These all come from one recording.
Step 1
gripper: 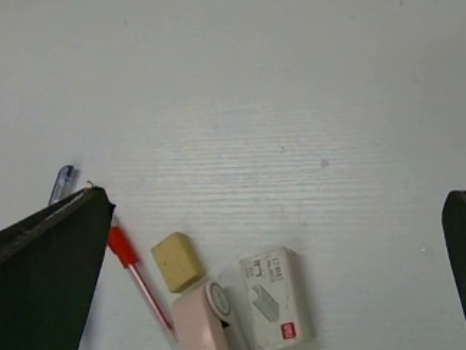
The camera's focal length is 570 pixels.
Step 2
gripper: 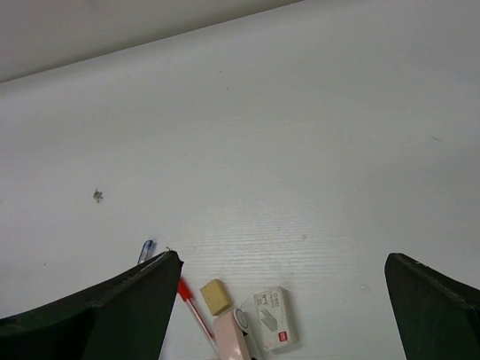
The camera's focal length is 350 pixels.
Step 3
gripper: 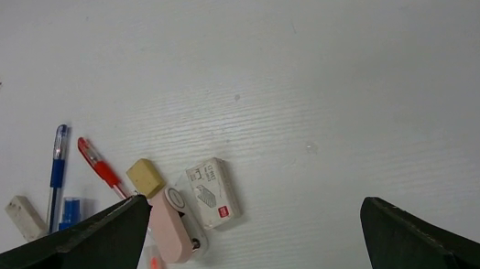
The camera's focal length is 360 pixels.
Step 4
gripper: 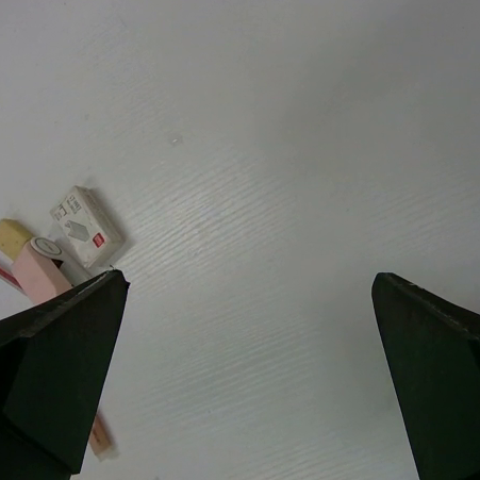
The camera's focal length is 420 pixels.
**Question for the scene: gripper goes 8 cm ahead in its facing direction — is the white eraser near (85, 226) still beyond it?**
Yes

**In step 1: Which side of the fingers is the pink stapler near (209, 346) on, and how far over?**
3.5 cm left

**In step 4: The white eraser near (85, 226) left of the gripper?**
Yes

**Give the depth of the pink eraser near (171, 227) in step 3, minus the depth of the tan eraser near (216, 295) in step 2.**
-7.4 cm

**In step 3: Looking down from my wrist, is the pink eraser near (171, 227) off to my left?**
Yes

